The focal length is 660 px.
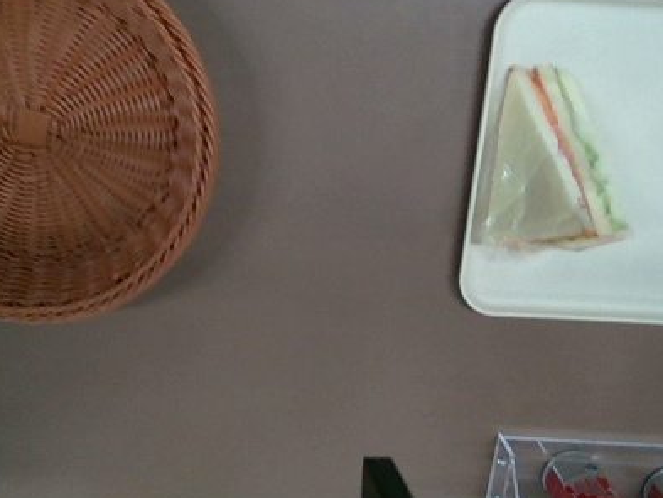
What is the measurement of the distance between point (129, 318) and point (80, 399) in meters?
0.095

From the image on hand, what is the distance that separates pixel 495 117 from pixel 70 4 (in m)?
0.342

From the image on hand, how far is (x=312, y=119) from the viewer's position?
0.522 metres

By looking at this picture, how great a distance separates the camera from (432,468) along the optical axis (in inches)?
25.13

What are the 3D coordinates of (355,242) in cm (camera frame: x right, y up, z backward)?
(1.9, 0.6, -55.9)

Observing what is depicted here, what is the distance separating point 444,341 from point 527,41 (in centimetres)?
26.2

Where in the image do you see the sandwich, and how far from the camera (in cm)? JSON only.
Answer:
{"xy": [549, 161], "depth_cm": 54.7}

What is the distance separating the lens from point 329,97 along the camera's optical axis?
0.518 metres

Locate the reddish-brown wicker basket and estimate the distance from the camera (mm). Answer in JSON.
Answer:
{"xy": [19, 120], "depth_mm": 487}

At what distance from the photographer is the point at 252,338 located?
58.0cm

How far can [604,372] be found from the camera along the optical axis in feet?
2.031

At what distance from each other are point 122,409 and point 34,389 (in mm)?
81

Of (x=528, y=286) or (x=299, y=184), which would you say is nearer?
(x=299, y=184)

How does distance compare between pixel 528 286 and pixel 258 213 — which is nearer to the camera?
pixel 258 213

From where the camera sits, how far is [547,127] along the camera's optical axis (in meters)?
0.538

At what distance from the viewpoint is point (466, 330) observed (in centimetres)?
59.5

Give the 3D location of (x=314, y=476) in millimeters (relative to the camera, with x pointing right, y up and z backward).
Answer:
(-17, -213, -632)

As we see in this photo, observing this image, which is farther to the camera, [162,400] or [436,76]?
[162,400]

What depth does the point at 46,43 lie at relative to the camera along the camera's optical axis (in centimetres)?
46.9
